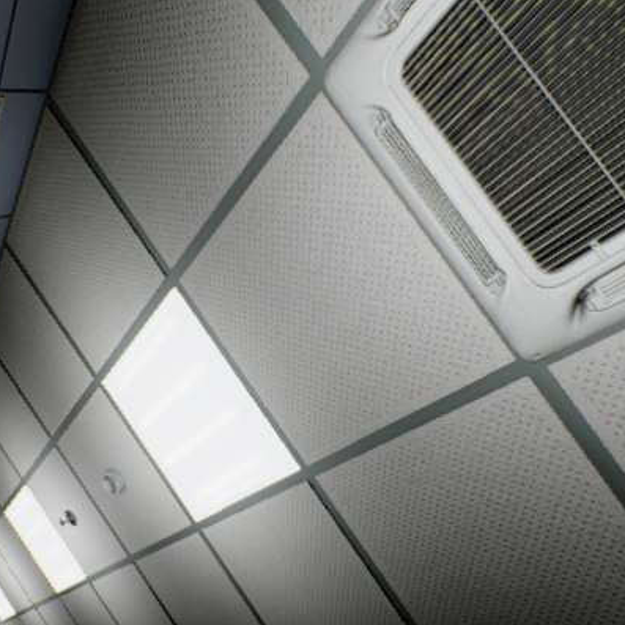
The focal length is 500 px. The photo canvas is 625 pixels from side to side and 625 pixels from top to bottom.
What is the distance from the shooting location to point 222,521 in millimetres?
2469

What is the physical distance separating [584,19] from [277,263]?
1015 millimetres

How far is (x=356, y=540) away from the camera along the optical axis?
201cm

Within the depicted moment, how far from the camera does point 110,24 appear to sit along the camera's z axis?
6.37 feet

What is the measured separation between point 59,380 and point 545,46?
2901 millimetres

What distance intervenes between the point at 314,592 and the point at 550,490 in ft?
4.18

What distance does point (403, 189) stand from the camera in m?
1.48

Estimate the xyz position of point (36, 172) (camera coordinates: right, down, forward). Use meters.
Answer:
(-1.36, -0.67, 2.46)

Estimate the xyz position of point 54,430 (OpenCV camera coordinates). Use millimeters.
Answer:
(-1804, 824, 3257)

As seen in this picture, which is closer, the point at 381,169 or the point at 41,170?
the point at 381,169

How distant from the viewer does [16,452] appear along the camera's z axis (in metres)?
3.78

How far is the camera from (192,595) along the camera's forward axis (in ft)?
9.46

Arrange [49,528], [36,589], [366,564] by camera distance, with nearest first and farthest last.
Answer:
[366,564] → [49,528] → [36,589]

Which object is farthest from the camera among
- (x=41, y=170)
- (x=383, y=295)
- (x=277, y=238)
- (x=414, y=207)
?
(x=41, y=170)

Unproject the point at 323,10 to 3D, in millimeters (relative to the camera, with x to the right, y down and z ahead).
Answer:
(16, -799, 1513)

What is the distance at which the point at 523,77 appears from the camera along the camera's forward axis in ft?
4.12

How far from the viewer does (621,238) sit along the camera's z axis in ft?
4.03

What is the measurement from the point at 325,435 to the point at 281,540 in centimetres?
71

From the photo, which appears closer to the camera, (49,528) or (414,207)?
(414,207)

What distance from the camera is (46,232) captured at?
257 centimetres

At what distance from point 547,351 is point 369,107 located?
0.80 meters

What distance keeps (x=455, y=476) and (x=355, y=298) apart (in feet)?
2.22

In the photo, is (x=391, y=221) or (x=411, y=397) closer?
(x=391, y=221)
